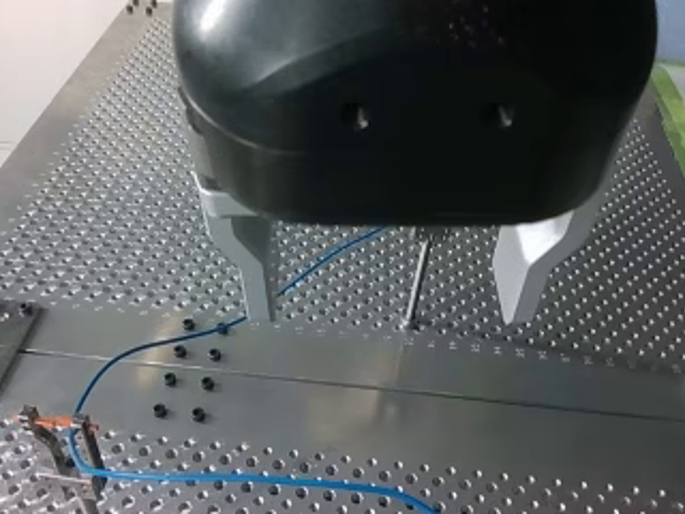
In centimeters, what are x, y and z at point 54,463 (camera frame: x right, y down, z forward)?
(-15.0, 10.7, 33.6)

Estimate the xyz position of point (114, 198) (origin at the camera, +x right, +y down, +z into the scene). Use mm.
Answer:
(-244, -63, 699)

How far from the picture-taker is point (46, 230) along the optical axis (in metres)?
0.652

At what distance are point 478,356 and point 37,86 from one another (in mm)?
1575

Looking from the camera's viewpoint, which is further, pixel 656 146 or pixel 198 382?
pixel 656 146

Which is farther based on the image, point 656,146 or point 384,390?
point 656,146

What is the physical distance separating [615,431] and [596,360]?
2.88 inches

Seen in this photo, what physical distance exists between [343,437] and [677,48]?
0.990m

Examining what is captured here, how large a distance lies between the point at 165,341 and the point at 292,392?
0.121m

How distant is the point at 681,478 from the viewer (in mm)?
500

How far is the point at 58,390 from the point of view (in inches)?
20.32

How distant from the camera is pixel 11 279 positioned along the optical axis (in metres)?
0.600

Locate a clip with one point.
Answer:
(65, 440)

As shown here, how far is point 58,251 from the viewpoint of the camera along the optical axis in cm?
63.1

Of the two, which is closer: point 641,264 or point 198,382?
point 198,382

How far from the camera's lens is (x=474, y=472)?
0.490m

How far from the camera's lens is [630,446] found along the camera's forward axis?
51.8cm

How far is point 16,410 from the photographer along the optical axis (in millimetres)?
500
